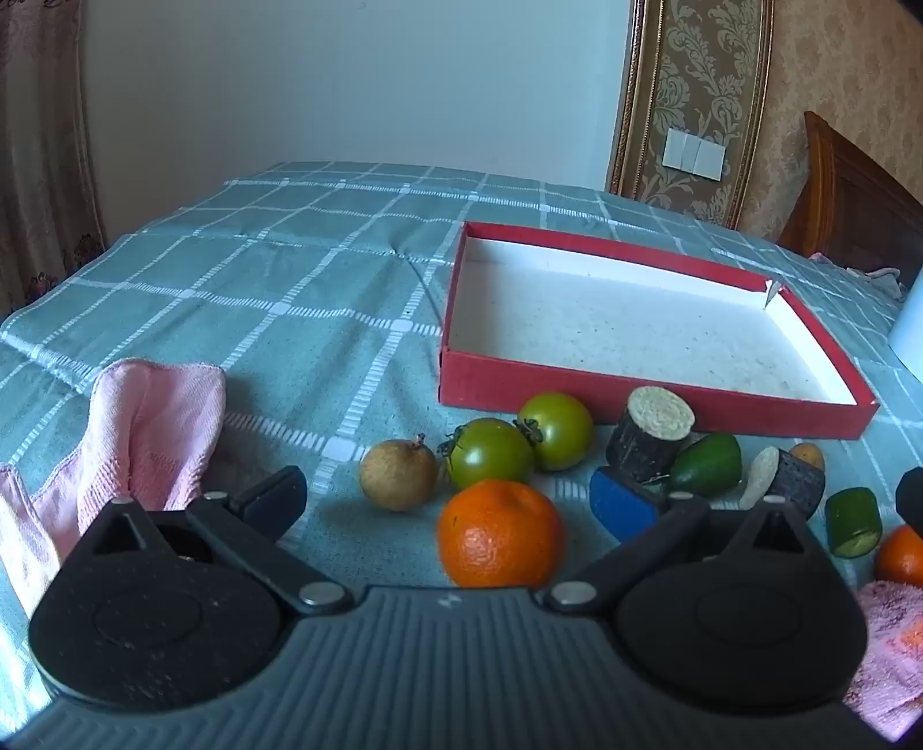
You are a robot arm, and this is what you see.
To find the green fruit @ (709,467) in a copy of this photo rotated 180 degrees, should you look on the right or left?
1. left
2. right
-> 1. left
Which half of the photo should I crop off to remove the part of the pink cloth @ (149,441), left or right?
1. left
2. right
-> 1. left
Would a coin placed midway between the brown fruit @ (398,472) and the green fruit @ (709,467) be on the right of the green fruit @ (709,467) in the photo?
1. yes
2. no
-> 2. no
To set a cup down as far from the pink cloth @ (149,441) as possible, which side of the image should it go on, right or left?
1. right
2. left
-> 1. right
